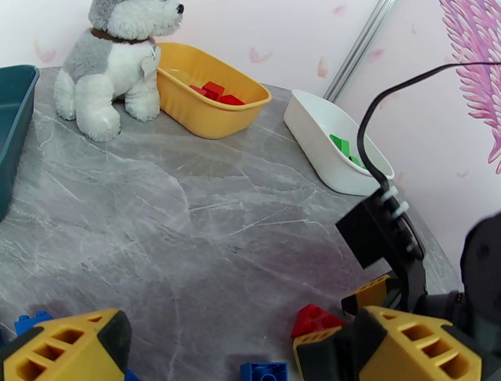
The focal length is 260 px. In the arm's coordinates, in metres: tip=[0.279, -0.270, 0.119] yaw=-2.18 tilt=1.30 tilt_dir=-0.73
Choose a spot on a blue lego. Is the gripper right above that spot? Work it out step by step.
Blue lego: pixel (251, 371)
Where the gripper would land: (186, 363)
Gap right in the picture ≈ 0.043 m
Gap up in the picture ≈ -0.005 m
Picture right, in the arm's axes = (cos(yaw), sin(yaw)) = (cos(-2.18), sin(-2.18)) = (-0.572, -0.820)
Picture up, in the arm's axes = (-sin(yaw), cos(yaw)) = (0.820, -0.572)
Move = gap right * picture right + gap up * picture up = 0.043 * (-0.572, -0.820) + (-0.005) * (0.820, -0.572) = (-0.029, -0.032) m
Target = tip + move = (0.279, -0.270) + (-0.029, -0.032) = (0.250, -0.302) m
Length of the move = sqrt((-0.029)^2 + (-0.032)^2) = 0.043 m
Lined up (within 0.02 m)? 0.043 >= 0.02, so no
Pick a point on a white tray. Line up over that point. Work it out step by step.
White tray: pixel (312, 118)
Where the gripper would land: (186, 363)
Gap right in the picture ≈ 0.143 m
Gap up in the picture ≈ 0.353 m
Picture right, in the arm's axes = (cos(yaw), sin(yaw)) = (cos(-2.18), sin(-2.18)) = (-0.572, -0.820)
Picture up, in the arm's axes = (-sin(yaw), cos(yaw)) = (0.820, -0.572)
Move = gap right * picture right + gap up * picture up = 0.143 * (-0.572, -0.820) + 0.353 * (0.820, -0.572) = (0.208, -0.319) m
Target = tip + move = (0.279, -0.270) + (0.208, -0.319) = (0.487, -0.589) m
Length of the move = sqrt(0.208^2 + (-0.319)^2) = 0.381 m
Lined up to begin with (within 0.02 m)? 0.381 >= 0.02, so no
